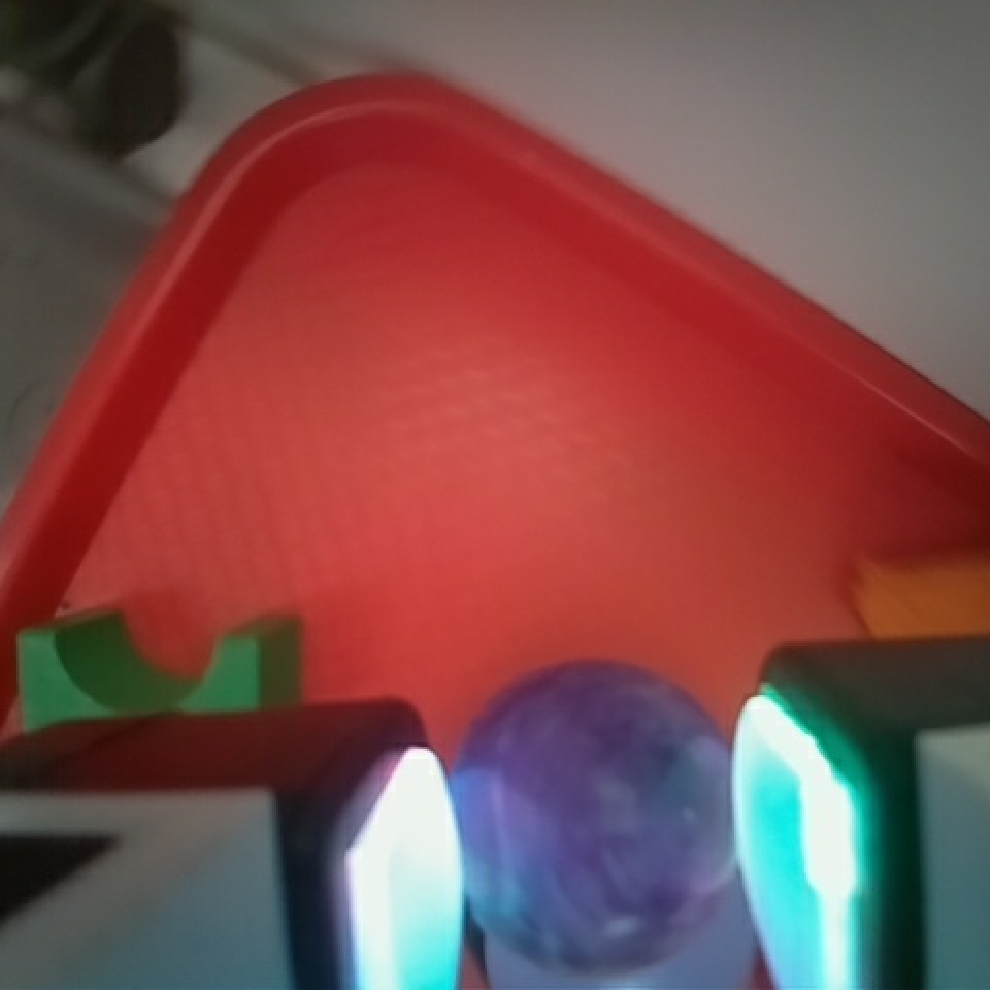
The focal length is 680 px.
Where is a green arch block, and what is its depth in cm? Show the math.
Location: (147, 673)
Edge pixels: (19, 675), (301, 649)
Span in pixels = √((301 − 19)² + (675 − 649)²) = 283 px
True span ≈ 6.8 cm
Depth = focal length × true span / span in pixels = 680 × 6.8 / 283 = 16.3 cm
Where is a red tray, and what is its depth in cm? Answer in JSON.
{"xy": [483, 456], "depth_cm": 18.1}
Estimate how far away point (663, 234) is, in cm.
16.2
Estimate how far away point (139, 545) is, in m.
0.17
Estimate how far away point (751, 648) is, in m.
0.19
